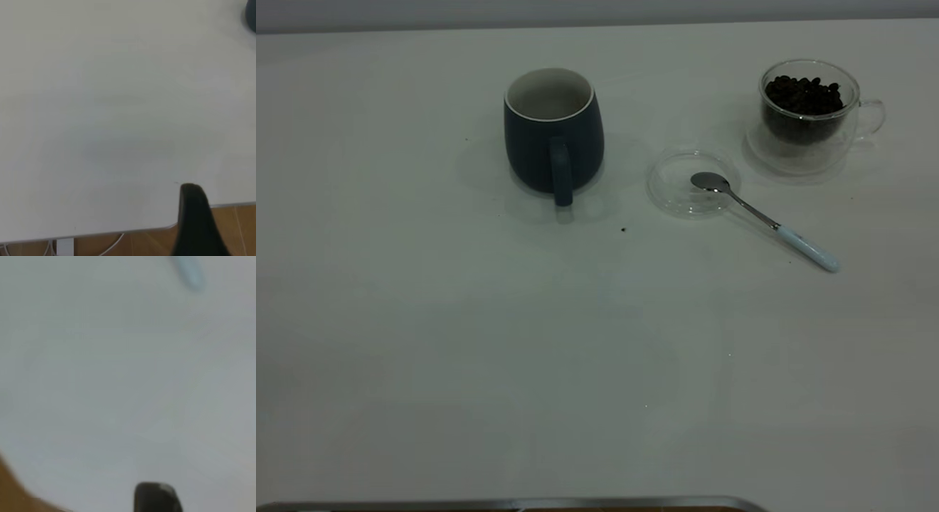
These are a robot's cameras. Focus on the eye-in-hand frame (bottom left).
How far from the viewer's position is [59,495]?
48.3cm

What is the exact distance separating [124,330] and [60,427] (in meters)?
0.098

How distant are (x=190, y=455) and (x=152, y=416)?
4.2 centimetres

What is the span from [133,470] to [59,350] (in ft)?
0.383

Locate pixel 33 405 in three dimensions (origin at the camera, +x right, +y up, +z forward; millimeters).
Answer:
(-76, -18, 501)

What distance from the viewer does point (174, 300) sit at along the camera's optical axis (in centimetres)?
52.8

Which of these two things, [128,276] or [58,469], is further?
[128,276]

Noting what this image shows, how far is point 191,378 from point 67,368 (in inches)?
3.97

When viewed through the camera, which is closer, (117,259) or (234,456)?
(234,456)

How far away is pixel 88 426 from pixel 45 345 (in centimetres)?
7.8

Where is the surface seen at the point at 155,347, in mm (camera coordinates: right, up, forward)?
(23, 31, 516)

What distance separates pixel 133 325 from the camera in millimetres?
521

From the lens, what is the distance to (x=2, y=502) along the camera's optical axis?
1384 mm

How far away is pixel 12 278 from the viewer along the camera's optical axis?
0.531 m

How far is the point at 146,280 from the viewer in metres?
0.533

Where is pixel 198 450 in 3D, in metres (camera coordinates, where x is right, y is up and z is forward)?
(0.054, -0.051, 0.494)

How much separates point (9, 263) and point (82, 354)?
10.7 cm

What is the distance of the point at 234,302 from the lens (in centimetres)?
52.8

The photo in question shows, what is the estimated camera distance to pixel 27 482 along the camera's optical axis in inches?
19.10

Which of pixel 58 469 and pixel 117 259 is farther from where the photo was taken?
pixel 117 259

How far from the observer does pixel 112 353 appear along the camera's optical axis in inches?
20.26
